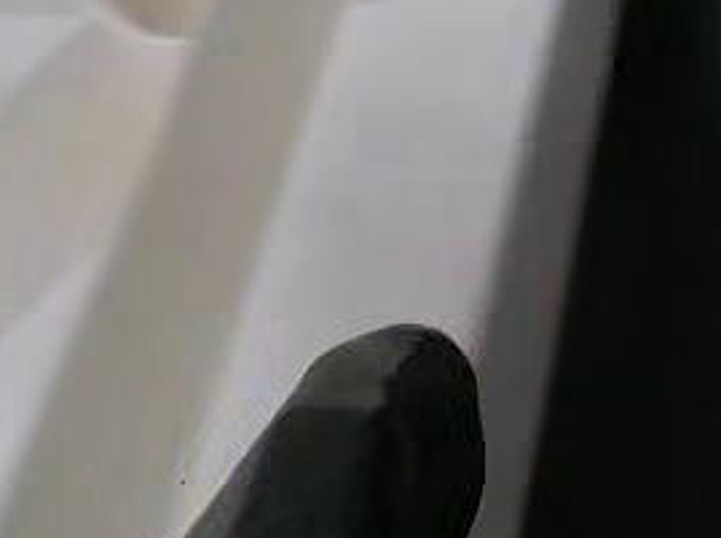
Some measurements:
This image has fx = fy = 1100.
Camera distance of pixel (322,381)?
85 mm

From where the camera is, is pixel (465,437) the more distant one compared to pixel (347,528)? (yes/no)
Yes

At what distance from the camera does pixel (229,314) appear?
167 mm

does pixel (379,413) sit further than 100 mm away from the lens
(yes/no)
No

